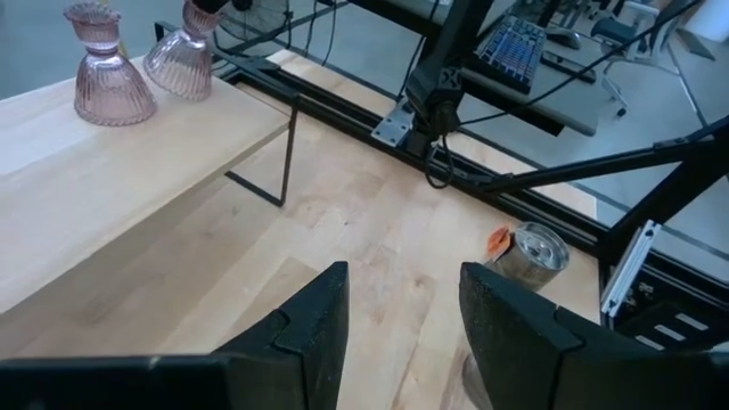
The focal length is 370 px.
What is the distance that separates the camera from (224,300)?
413 mm

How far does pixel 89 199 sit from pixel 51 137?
0.285ft

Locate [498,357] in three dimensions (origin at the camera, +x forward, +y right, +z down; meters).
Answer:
(0.080, 0.028, 0.032)

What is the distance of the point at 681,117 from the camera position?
3.493 metres

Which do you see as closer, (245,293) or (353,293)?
(245,293)

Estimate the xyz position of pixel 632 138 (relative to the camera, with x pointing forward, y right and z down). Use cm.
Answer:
(290.6, 211.1, -55.9)

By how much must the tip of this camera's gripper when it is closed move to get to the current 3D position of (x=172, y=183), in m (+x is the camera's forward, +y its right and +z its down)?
(0.206, -0.178, -0.040)

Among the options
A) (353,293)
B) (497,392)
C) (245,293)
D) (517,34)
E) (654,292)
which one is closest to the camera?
(497,392)

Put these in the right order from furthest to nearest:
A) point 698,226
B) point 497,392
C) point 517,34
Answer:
point 698,226, point 517,34, point 497,392

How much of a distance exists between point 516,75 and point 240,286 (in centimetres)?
75.3

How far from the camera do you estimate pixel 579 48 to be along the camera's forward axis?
1.221 meters

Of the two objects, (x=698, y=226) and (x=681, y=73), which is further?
(x=681, y=73)

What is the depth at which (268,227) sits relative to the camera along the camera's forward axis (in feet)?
1.628

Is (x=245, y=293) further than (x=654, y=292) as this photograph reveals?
No

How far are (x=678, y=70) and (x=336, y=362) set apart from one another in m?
6.206

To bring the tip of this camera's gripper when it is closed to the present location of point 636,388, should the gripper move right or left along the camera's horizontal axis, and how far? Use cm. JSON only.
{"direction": "right", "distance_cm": 2.2}

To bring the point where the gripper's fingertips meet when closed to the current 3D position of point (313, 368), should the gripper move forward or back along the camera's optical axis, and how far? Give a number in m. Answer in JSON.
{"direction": "back", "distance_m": 0.044}

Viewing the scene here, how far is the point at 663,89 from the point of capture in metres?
3.967

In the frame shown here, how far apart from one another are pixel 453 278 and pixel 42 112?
0.494 metres

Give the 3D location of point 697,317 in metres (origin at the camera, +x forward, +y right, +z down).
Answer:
(0.598, 0.540, 0.178)

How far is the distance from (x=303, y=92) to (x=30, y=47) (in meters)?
2.030

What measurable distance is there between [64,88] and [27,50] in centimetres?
214.3

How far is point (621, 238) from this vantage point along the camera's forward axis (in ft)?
1.926

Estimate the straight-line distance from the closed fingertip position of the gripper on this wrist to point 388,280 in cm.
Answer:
38.5

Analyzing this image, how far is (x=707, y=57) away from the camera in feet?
16.548

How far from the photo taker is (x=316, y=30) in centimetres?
278.3

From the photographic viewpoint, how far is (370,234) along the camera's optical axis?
53.4 cm
